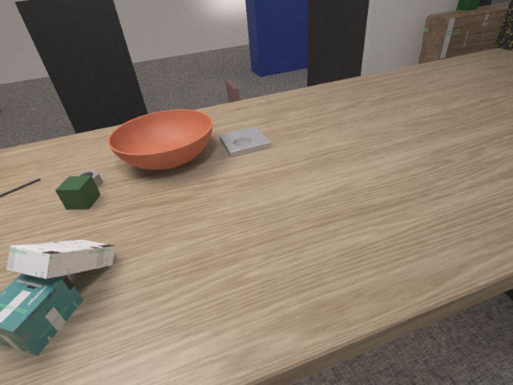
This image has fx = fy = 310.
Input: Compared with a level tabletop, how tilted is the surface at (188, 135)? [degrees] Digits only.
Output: 39
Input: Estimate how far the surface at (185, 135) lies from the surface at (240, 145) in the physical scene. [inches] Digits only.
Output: 4.0
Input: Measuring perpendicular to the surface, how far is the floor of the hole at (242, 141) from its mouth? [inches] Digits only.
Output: 0.3
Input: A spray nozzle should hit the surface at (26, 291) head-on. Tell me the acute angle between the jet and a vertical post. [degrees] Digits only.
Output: 0
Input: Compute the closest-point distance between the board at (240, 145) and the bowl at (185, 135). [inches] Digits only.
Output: 1.0
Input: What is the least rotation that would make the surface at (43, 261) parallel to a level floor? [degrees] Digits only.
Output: 49
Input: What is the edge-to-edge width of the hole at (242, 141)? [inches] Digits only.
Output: 1.2
